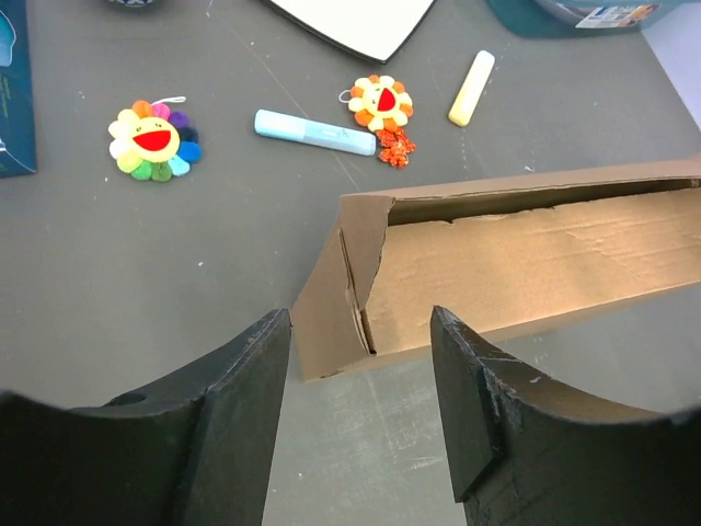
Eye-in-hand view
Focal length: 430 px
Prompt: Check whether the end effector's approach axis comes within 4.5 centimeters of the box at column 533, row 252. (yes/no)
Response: no

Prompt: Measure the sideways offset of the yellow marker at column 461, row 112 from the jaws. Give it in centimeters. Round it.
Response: right: 11

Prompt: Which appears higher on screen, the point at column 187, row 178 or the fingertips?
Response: the point at column 187, row 178

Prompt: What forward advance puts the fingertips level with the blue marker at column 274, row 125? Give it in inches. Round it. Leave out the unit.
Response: 11

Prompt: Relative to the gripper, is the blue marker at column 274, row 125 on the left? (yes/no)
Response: yes

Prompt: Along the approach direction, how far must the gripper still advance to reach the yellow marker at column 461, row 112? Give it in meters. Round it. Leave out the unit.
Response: 0.35

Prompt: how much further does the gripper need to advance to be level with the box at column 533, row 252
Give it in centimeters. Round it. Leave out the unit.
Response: 7

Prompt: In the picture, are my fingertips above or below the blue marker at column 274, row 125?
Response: below

